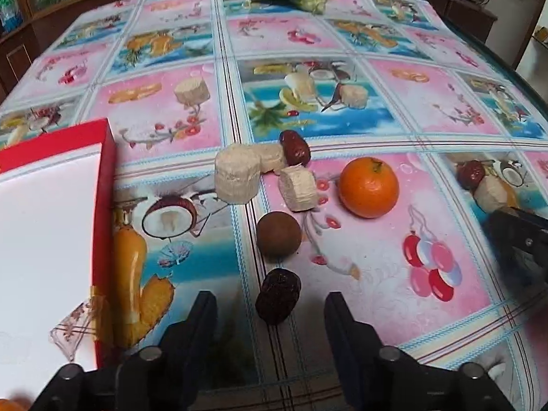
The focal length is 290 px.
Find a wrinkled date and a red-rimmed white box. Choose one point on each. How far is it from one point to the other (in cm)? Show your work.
Wrinkled date: pixel (277, 298), depth ≈ 12.4 cm
Red-rimmed white box: pixel (27, 264), depth ≈ 13.1 cm
Gap across the image ≈ 15.4 cm
Depth gap = 13.1 - 12.4 = 0.7 cm
Total distance = √(gap across the image² + depth gap²) = √(15.4² + 0.7²) = 15.4 cm
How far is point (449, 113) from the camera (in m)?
0.237
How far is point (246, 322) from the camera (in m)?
0.132
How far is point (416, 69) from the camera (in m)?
0.280
